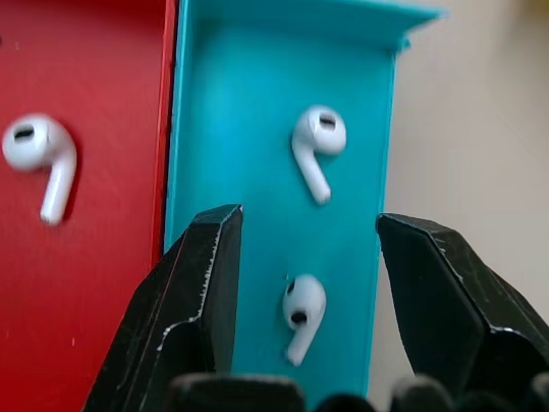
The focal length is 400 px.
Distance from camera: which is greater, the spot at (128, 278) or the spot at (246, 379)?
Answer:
The spot at (128, 278).
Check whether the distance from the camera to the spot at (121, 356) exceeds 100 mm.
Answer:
No.
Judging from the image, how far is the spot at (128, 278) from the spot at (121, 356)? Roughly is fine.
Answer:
76 mm.
